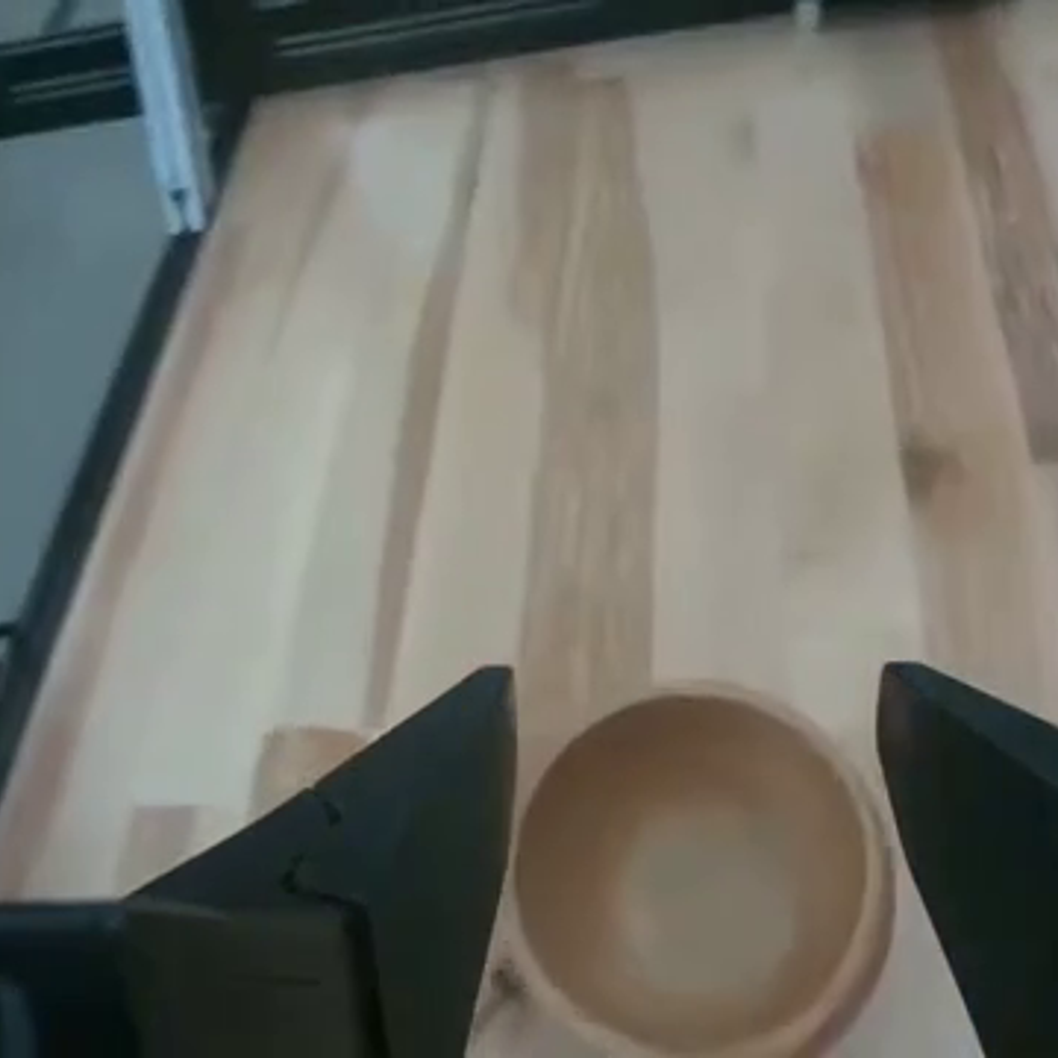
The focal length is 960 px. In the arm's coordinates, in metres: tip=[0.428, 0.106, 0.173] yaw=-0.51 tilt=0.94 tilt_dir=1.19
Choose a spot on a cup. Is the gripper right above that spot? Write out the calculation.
Cup: at (689, 865)
Going straight down, the gripper lands at: (756, 958)
Gap right in the picture ≈ -0.017 m
Gap up in the picture ≈ 0.024 m
Picture right, in the arm's axes = (cos(yaw), sin(yaw)) = (cos(-0.51), sin(-0.51)) = (0.873, -0.488)
Picture up, in the arm's axes = (-sin(yaw), cos(yaw)) = (0.488, 0.873)
Move = gap right × picture right + gap up × picture up = -0.017 × (0.873, -0.488) + 0.024 × (0.488, 0.873) = (-0.003, 0.029) m
Goal = tip + move = (0.428, 0.106) + (-0.003, 0.029) = (0.425, 0.135) m
Length of the move = √((-0.003)² + 0.029²) = 0.029 m
Lined up (within 0.02 m)? 0.029 ≥ 0.02, so no
